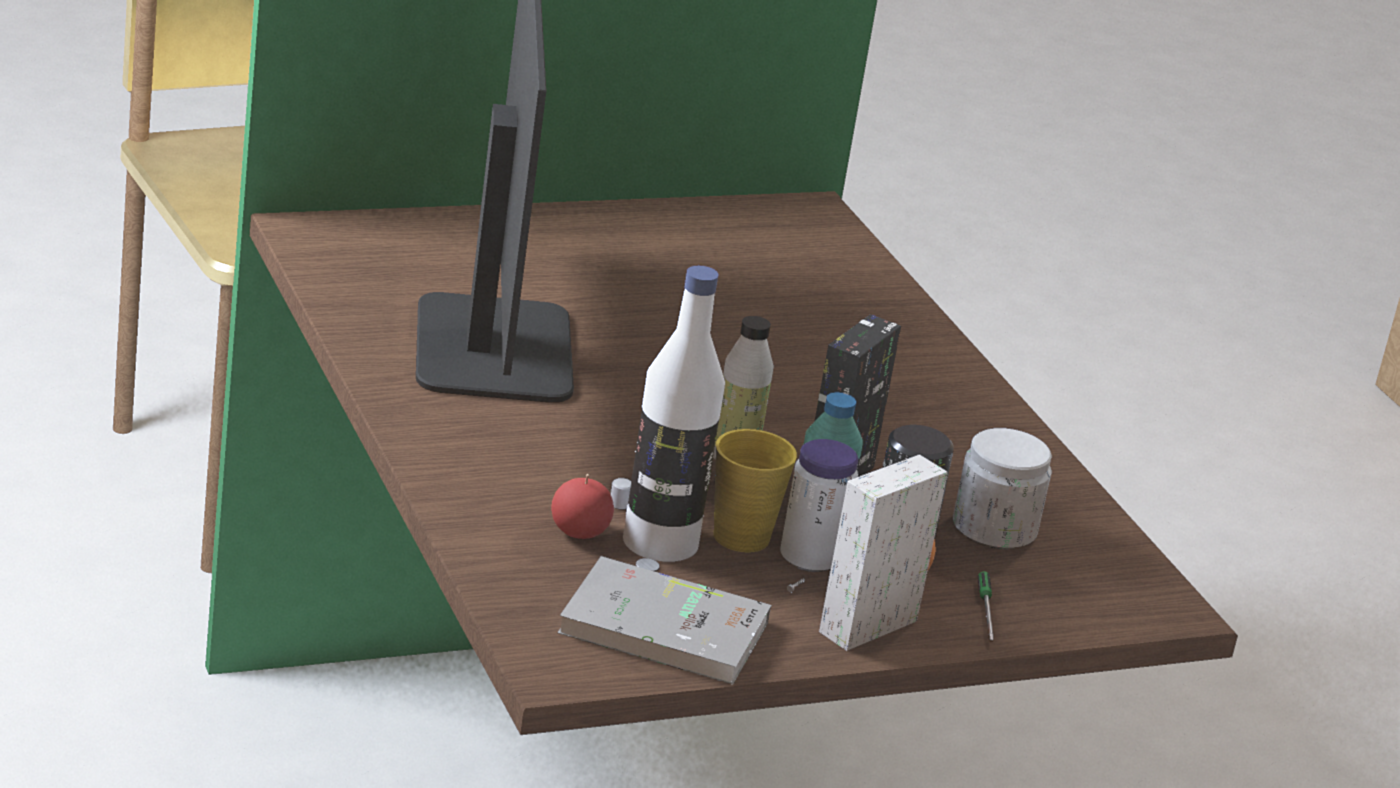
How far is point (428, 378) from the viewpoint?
3221 millimetres

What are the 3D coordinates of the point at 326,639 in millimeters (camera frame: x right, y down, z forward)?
(-479, 315, 3875)

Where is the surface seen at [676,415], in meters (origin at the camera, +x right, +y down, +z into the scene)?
(-0.023, 0.021, 2.904)

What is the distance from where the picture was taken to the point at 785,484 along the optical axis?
9.818 feet

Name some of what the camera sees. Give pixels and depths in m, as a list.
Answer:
- bottle (747, 379): 3.118 m
- box (882, 551): 2.852 m

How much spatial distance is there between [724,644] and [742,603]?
7.7cm

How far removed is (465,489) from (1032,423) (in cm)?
67.6

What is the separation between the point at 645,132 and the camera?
3672mm

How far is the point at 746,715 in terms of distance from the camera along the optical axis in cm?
392.3

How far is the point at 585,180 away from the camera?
144.67 inches

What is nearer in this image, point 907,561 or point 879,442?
point 907,561

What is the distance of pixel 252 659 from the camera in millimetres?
3848

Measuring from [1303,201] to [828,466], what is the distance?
9.640 ft

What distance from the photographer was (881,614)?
290.0cm

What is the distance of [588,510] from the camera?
2.964m

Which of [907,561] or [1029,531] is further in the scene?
[1029,531]

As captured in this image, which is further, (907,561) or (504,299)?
(504,299)

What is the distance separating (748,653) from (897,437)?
299 mm
